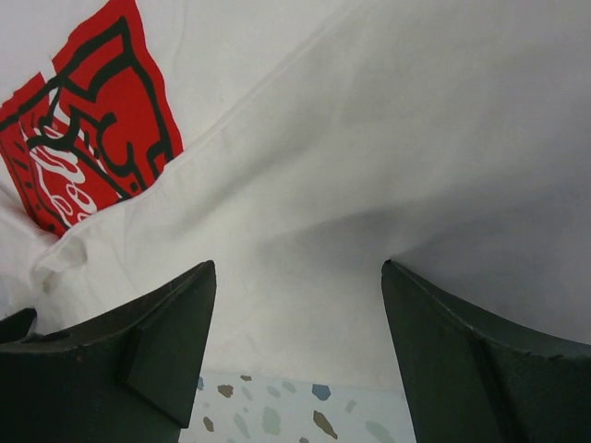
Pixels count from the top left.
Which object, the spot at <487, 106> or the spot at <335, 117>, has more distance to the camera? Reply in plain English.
Between the spot at <487, 106> and the spot at <335, 117>, the one lying at greater depth is the spot at <335, 117>.

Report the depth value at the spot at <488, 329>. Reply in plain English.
The estimated depth of the spot at <488, 329> from the camera is 7.9 cm.

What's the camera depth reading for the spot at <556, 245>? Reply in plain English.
By my estimate, the spot at <556, 245> is 11.5 cm from the camera.

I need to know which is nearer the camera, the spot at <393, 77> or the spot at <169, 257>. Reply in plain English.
Looking at the spot at <393, 77> and the spot at <169, 257>, the camera sits closer to the spot at <393, 77>.

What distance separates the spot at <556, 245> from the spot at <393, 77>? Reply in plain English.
The distance separating the spot at <556, 245> and the spot at <393, 77> is roughly 7.6 cm.

